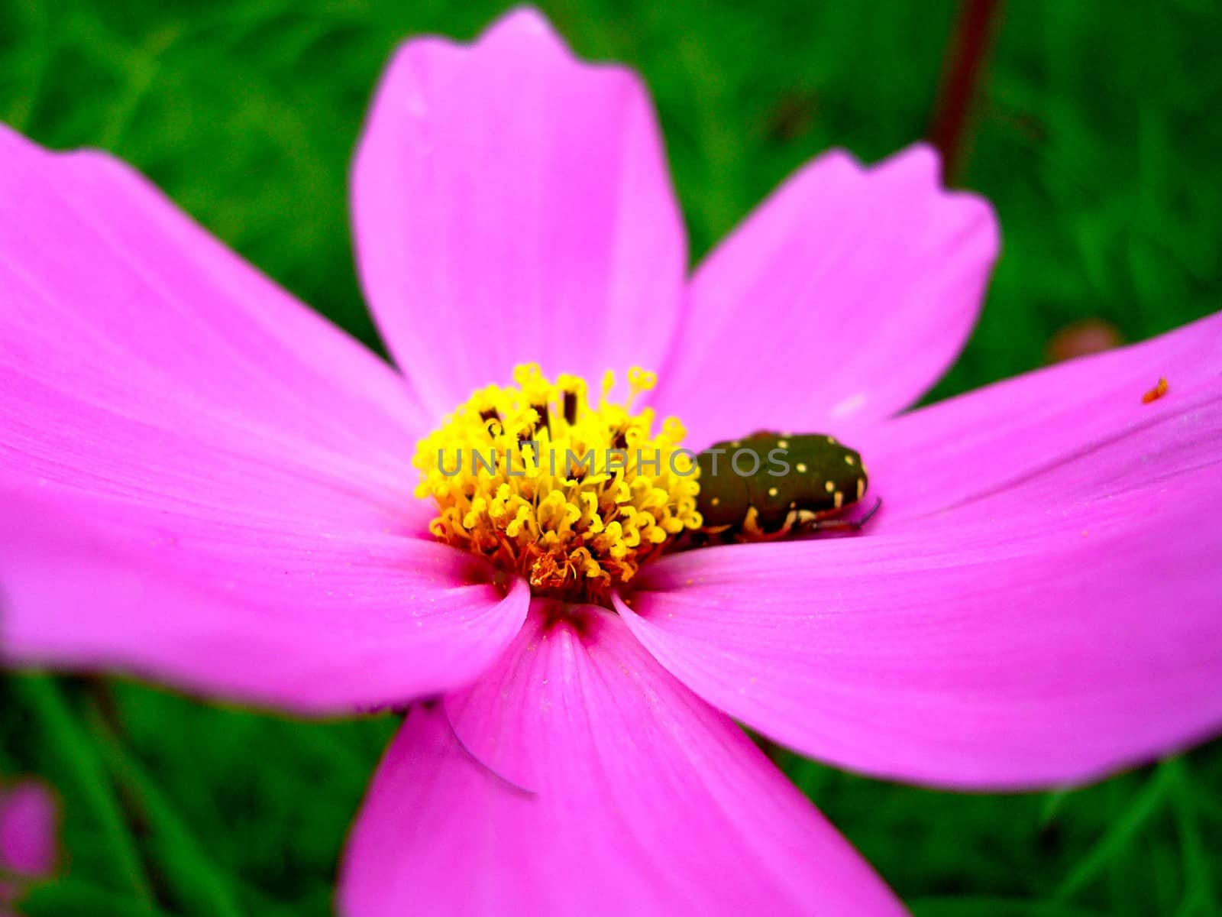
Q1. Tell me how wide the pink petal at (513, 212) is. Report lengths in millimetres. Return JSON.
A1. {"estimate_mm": 21}

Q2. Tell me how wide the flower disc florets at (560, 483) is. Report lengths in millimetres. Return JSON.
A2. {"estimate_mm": 15}

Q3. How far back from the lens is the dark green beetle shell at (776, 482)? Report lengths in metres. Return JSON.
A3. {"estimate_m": 0.083}

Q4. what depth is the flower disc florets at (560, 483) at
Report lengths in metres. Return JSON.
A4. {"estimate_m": 0.084}

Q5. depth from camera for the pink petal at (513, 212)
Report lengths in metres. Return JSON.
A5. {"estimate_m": 0.102}

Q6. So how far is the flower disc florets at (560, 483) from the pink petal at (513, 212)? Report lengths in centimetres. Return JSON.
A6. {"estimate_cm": 2.5}

